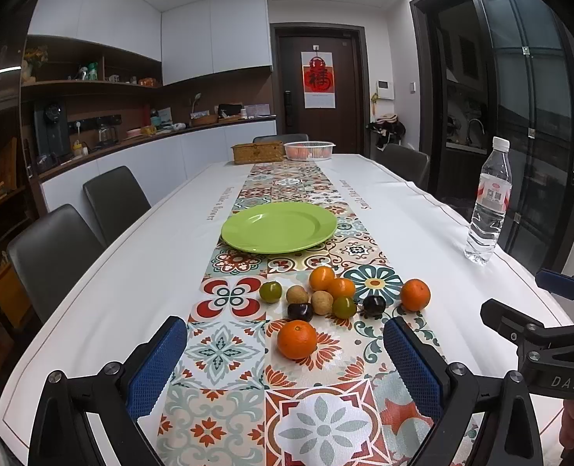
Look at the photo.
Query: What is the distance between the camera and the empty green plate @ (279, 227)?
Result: Approx. 47.1 cm
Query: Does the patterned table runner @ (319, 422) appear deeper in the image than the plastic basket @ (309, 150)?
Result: No
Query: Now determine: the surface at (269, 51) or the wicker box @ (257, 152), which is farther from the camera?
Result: The surface at (269, 51)
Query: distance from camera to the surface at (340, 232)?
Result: Approx. 44.8 cm
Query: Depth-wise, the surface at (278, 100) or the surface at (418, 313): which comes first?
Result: The surface at (418, 313)
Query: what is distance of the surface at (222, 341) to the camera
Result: Approx. 23.8 cm
